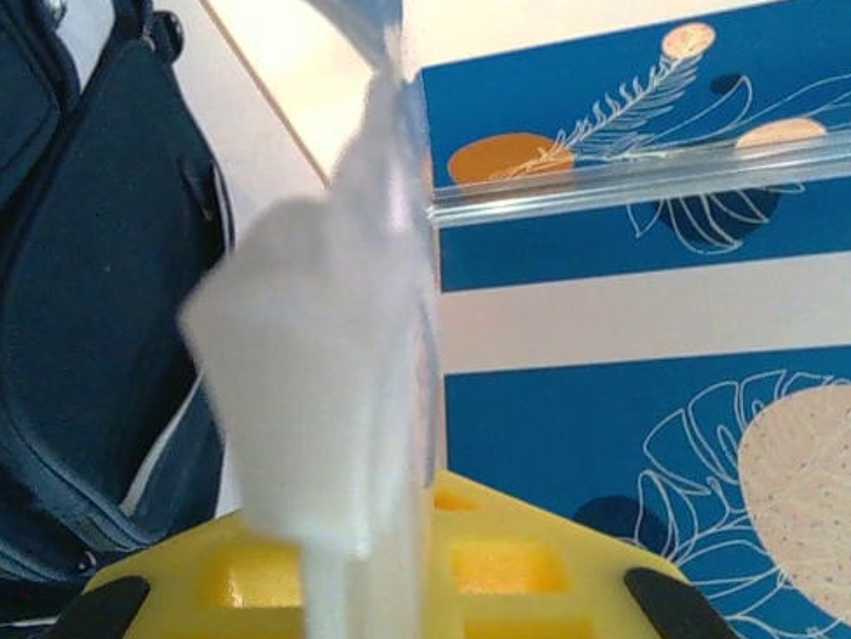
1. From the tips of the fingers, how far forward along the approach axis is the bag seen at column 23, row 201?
about 151 millimetres
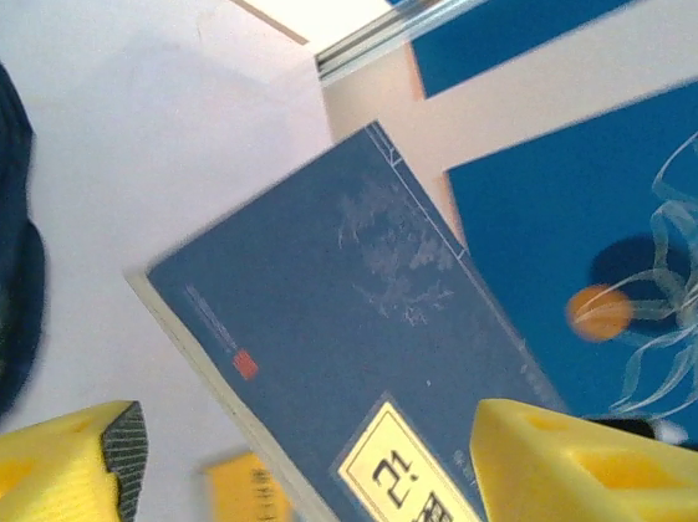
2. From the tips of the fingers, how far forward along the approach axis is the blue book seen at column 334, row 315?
about 65 millimetres
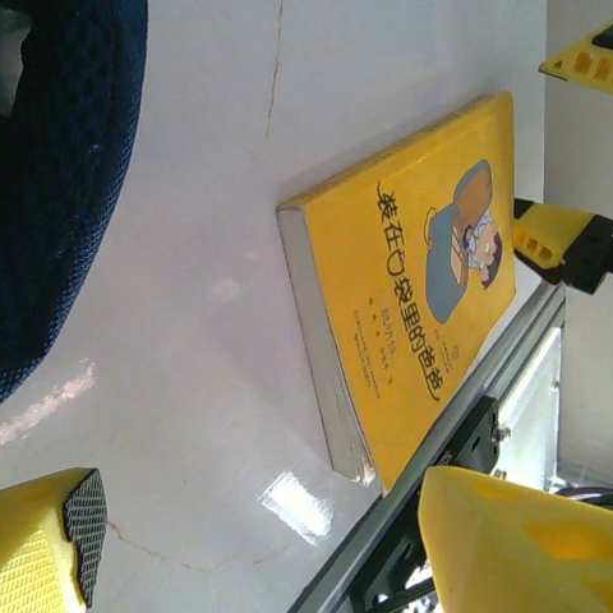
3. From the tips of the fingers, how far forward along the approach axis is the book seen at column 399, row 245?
about 162 millimetres
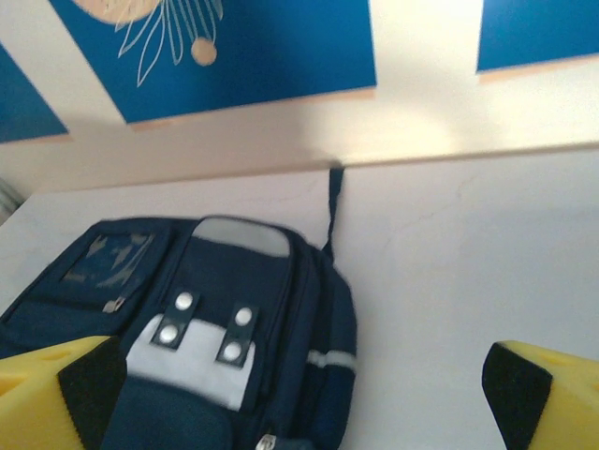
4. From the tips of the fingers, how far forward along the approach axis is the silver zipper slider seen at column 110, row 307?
about 198 millimetres
